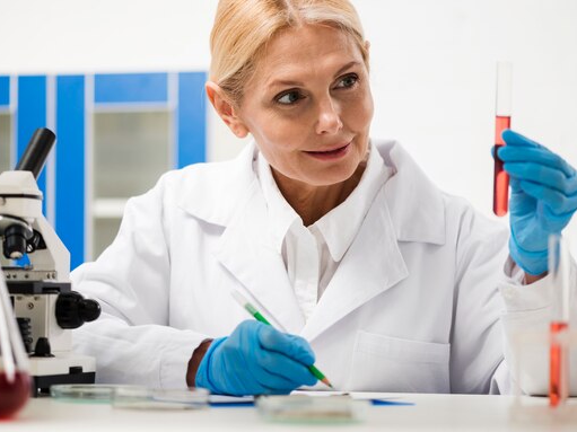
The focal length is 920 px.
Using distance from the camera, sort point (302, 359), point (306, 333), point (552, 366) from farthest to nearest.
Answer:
1. point (306, 333)
2. point (302, 359)
3. point (552, 366)

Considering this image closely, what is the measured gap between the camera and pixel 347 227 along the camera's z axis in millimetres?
2056

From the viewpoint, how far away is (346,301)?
193cm

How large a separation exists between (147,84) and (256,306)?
2.12 metres

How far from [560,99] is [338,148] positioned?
7.20 feet

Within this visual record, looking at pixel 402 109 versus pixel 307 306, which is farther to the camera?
pixel 402 109

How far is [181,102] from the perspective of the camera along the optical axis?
12.7 ft

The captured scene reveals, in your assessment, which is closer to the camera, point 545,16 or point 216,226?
point 216,226

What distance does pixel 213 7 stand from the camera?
4.08m

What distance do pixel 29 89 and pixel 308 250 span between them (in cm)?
232

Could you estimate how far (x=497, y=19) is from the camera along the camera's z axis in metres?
3.88

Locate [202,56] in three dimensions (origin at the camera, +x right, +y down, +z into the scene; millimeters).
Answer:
(-381, -707, 4064)

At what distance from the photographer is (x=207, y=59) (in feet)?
13.3

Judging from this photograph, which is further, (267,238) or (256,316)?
(267,238)

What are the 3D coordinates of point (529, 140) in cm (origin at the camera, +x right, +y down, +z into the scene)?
(41, -13, 157)

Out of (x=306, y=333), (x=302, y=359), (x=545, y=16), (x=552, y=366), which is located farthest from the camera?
(x=545, y=16)

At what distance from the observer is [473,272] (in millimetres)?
2022

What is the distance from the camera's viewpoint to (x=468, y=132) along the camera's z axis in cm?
389

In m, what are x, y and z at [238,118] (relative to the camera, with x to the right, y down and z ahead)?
(-0.11, -0.22, 2.09)

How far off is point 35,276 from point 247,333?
36 centimetres

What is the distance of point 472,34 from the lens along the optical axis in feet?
12.8

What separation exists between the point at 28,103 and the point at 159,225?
1995 millimetres

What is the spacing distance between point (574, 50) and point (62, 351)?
2944 mm
